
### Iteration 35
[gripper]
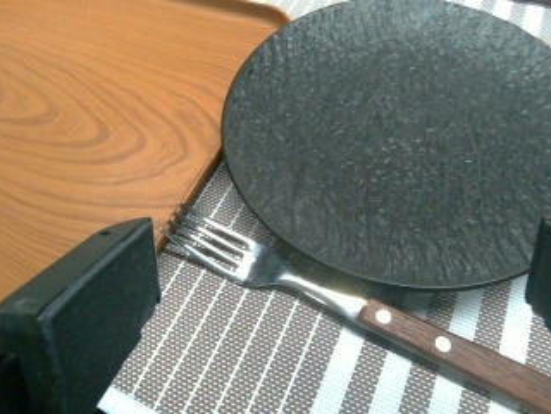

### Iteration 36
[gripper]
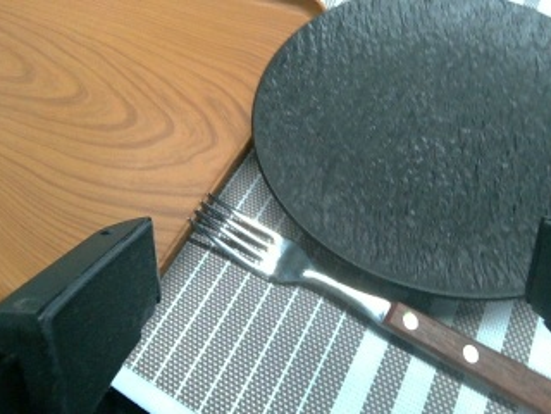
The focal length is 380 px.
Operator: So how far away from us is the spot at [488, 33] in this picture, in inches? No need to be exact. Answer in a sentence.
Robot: The distance from the camera to the spot at [488, 33] is 9 inches.
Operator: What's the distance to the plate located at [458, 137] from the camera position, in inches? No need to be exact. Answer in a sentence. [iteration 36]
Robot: The plate located at [458, 137] has a depth from the camera of 8 inches.
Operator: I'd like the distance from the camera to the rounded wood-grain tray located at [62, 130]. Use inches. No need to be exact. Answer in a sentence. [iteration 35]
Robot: From where the picture was taken, the rounded wood-grain tray located at [62, 130] is about 10 inches away.
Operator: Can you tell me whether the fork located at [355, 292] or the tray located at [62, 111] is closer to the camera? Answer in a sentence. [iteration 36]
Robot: Comparing the fork located at [355, 292] and the tray located at [62, 111], the smaller distance from the camera belongs to the fork.
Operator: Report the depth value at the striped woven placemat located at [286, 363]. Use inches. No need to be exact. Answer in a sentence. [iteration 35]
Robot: Looking through the camera, the striped woven placemat located at [286, 363] is about 7 inches away.
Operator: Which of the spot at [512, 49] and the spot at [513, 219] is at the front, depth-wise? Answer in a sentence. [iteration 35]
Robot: From the camera's viewpoint, the closer of the spot at [512, 49] and the spot at [513, 219] is the spot at [513, 219].
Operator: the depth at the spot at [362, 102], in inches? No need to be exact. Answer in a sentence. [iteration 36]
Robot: The estimated depth of the spot at [362, 102] from the camera is 9 inches.
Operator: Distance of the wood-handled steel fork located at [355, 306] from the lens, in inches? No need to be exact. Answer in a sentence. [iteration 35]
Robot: The wood-handled steel fork located at [355, 306] is at a depth of 7 inches.
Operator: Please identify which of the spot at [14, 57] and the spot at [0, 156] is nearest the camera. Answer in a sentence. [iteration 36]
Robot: Comparing the spot at [14, 57] and the spot at [0, 156], the smaller distance from the camera belongs to the spot at [0, 156].
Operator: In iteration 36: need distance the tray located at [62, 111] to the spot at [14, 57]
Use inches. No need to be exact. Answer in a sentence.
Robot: Going straight from the tray located at [62, 111] to the spot at [14, 57] covers 3 inches.
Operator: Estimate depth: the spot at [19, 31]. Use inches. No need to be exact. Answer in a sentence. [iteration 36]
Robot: The z-distance from the camera to the spot at [19, 31] is 12 inches.
